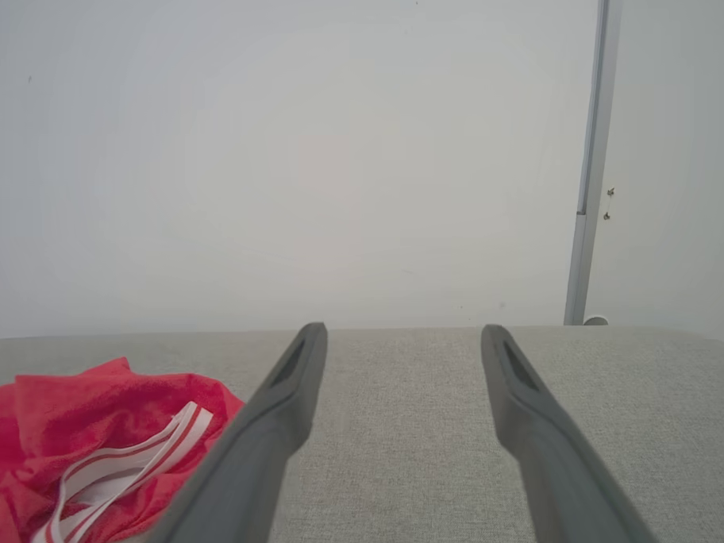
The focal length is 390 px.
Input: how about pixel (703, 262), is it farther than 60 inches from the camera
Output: no
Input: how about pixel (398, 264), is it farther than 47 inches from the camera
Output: no
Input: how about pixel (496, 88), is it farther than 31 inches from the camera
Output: no
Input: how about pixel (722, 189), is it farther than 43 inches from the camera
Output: no
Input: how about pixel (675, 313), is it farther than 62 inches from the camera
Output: no
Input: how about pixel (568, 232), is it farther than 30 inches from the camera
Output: no
